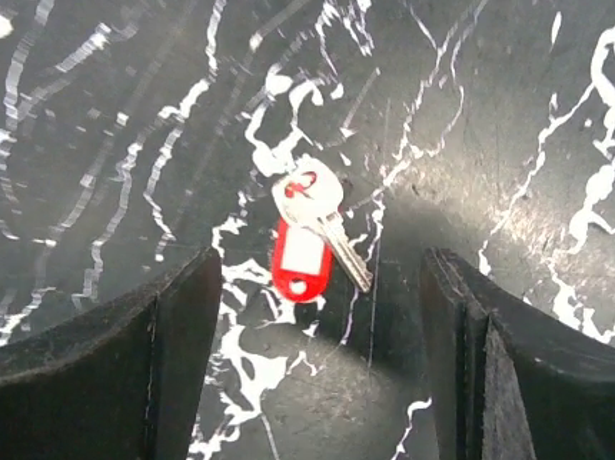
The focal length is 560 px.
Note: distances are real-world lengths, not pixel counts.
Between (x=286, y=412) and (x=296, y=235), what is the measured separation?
68 millimetres

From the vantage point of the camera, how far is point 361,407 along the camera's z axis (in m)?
0.214

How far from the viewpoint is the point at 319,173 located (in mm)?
216

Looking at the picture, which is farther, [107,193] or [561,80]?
[107,193]

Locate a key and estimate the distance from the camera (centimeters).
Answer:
[316,202], 21.6 centimeters

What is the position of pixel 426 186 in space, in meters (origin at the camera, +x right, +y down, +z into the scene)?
(0.045, -0.016, 0.209)

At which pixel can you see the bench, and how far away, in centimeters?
(578, 60), 19.7 centimeters

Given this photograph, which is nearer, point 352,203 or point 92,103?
point 352,203

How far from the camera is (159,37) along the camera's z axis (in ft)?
0.752

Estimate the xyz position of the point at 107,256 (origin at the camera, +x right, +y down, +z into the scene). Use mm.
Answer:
(-80, 10, 234)

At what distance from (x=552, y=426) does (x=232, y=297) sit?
0.553 feet

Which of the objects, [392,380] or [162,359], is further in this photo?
[392,380]

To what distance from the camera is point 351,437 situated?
21.5 centimetres

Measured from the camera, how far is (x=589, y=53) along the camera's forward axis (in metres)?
0.197

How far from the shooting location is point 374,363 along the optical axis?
21.3cm

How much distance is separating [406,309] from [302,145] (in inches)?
2.92

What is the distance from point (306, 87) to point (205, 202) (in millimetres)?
60

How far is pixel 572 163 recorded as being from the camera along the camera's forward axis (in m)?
0.198

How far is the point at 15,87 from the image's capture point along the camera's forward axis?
0.794ft
